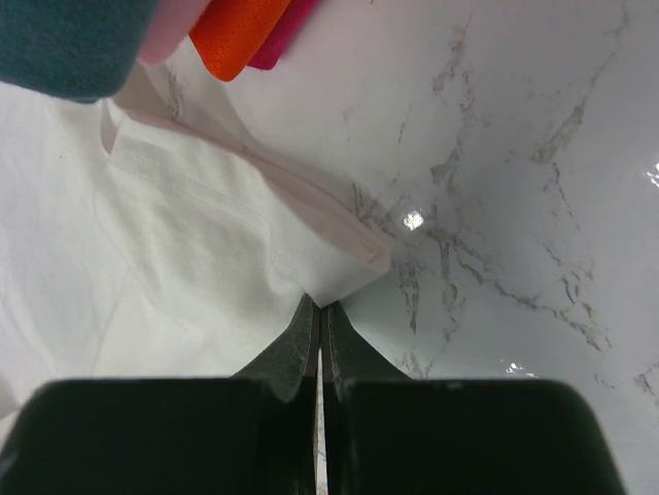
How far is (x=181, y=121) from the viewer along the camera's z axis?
0.16 metres

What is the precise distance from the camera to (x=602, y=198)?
99 mm

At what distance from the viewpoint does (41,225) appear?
9.98 inches

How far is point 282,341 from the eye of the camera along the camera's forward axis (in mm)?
99

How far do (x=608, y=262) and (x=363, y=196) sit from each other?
0.07 m

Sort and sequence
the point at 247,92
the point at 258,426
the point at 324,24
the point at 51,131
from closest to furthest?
1. the point at 258,426
2. the point at 324,24
3. the point at 247,92
4. the point at 51,131

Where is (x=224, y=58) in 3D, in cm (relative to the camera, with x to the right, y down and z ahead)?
(-2.7, -5.0, 10.4)

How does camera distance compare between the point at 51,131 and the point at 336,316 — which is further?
the point at 51,131

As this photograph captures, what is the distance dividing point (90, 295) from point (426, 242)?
21.9 cm

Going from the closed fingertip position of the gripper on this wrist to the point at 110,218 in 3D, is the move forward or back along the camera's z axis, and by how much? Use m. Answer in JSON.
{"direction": "forward", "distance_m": 0.047}

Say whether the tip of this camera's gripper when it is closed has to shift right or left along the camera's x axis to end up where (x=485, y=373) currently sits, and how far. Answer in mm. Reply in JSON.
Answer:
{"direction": "right", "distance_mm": 53}

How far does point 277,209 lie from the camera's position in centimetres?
14.3

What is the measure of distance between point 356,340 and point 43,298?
283 millimetres

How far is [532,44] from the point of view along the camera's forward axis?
0.10 meters

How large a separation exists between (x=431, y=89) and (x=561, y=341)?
8.1cm

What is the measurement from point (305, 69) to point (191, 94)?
0.05 metres

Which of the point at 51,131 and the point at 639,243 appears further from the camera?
the point at 51,131

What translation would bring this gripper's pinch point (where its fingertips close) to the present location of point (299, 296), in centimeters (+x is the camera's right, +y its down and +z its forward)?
(-0.9, -0.3, 0.2)

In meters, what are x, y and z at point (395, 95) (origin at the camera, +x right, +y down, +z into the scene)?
(0.020, -0.044, 0.117)

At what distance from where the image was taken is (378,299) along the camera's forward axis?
0.465ft

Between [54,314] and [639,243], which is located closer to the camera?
[639,243]

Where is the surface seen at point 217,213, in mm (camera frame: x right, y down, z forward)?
(-45, -14, 164)

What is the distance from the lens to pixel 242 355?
0.600 ft

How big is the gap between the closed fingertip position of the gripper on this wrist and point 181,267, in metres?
0.07

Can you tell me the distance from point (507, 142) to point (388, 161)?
0.03 m

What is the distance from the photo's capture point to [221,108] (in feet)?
0.49

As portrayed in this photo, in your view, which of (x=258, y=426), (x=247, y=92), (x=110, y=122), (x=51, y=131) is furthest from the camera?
(x=51, y=131)
